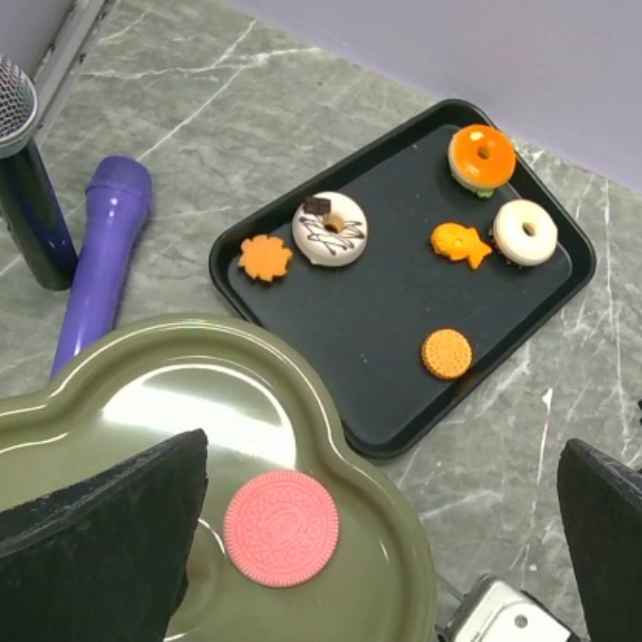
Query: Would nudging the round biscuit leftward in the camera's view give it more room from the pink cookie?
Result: no
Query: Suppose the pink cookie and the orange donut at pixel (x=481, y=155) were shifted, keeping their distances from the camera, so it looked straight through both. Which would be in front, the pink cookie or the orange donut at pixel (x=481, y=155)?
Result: the pink cookie
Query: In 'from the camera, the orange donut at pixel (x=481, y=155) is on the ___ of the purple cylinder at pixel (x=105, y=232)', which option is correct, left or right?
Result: right
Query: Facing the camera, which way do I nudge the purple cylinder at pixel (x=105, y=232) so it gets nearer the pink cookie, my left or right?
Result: left
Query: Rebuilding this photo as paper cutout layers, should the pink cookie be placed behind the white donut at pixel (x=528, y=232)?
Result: no
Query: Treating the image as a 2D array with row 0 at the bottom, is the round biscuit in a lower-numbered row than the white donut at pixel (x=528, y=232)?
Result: yes
